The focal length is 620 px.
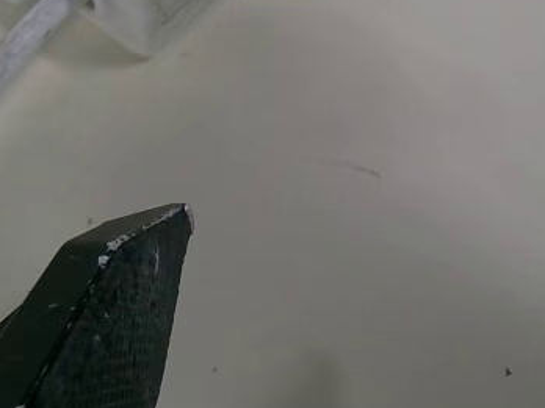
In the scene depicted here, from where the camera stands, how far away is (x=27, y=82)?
0.469 feet

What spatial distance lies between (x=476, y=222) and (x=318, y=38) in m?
0.064

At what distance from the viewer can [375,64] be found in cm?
16.5

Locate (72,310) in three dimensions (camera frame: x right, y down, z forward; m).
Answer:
(-0.021, 0.011, 0.067)

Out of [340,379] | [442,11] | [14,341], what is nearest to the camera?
[14,341]

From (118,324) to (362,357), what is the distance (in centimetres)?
7.7

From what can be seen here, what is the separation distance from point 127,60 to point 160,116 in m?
0.016

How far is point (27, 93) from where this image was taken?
0.466ft

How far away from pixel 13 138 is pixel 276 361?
0.074 meters

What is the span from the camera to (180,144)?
14.7 cm

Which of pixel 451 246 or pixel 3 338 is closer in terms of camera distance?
pixel 3 338

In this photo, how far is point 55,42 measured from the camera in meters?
0.147

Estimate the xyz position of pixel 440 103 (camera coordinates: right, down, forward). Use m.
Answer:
(0.047, -0.028, 0.166)

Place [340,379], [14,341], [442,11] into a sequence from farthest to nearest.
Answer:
[442,11], [340,379], [14,341]

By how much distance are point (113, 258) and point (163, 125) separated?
0.076 metres

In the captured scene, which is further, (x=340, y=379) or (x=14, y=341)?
(x=340, y=379)

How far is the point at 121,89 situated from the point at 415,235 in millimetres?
79

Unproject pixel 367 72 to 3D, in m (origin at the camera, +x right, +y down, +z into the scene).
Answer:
(0.026, -0.036, 0.164)

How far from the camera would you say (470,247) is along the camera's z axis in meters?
0.153

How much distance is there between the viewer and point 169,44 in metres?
0.154

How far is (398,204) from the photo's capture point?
15.4 centimetres

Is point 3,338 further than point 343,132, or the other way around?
point 343,132

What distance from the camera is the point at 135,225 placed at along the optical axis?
0.087 metres
